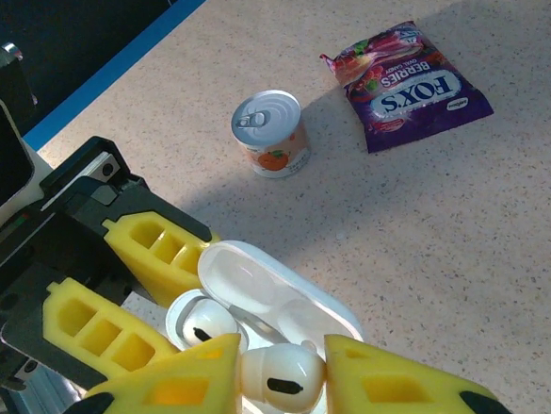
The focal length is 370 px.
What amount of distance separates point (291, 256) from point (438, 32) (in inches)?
13.51

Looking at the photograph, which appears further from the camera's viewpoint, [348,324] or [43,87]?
[43,87]

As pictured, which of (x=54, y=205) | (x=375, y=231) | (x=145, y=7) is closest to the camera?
(x=54, y=205)

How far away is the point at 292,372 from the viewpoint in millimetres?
79

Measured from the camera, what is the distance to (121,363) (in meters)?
0.116

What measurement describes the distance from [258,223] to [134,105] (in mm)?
299

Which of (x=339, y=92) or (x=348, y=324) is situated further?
(x=339, y=92)

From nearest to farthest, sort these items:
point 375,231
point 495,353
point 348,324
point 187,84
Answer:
point 348,324, point 495,353, point 375,231, point 187,84

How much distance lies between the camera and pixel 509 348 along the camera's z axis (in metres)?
0.281

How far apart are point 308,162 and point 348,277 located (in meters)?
0.142

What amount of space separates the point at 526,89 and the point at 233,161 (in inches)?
13.09

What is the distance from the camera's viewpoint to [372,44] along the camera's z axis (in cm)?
43.2

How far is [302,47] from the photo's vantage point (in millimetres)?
516

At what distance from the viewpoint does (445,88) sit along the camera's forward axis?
1.269 ft

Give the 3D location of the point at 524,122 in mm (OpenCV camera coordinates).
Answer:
(254, -86, 373)

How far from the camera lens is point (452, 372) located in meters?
0.283

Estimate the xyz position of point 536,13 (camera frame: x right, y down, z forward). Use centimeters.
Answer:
(31.0, -22.9, 43.8)

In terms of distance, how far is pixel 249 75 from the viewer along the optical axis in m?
0.517

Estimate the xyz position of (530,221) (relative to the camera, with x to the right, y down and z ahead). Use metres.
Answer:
(0.228, 0.013, 0.324)

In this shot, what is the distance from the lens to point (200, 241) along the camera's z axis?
0.140 metres

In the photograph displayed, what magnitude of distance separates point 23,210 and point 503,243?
0.350m

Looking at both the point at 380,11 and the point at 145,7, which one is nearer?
the point at 380,11

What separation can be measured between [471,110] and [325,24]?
0.827 ft
